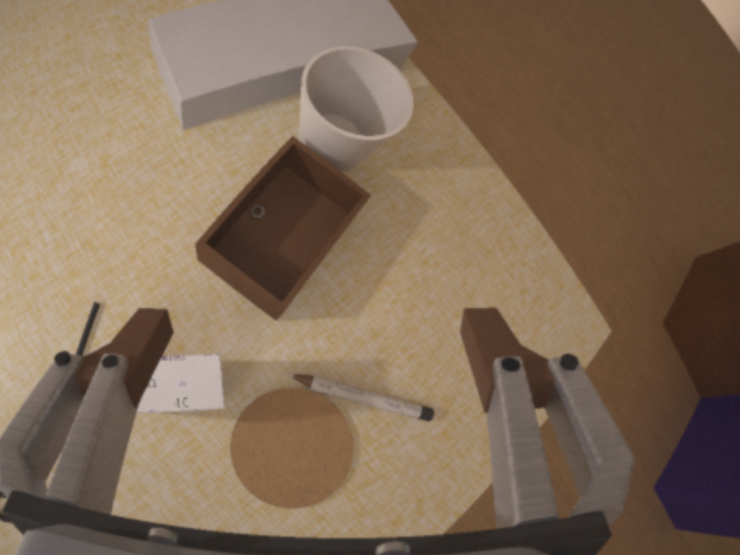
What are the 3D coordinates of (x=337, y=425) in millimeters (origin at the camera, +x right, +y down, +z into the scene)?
(-23, 107, 316)

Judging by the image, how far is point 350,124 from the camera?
37.7cm

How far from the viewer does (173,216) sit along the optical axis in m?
0.32

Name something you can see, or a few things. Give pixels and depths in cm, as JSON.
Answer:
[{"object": "cup", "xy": [351, 104], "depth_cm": 36.1}, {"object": "box", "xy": [185, 385], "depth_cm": 22.3}, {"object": "pen", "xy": [364, 396], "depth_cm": 32.0}, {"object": "tray", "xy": [284, 227], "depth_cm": 33.8}, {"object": "coaster", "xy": [291, 447], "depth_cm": 30.1}]

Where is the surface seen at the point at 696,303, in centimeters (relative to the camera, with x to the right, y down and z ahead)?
(116.2, 10.0, 132.7)

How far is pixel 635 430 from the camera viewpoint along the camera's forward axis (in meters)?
1.27

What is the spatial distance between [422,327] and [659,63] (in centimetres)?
251.1

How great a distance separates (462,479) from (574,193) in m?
1.30

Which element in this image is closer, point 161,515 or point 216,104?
point 161,515

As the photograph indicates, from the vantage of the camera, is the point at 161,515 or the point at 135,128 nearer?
the point at 161,515

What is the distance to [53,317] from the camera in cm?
26.8

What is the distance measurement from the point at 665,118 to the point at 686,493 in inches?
65.29

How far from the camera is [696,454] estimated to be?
1.21 m

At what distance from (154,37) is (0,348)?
0.27 metres

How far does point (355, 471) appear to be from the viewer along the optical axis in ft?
1.03

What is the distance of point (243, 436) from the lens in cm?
29.3

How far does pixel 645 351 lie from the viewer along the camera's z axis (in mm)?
1360
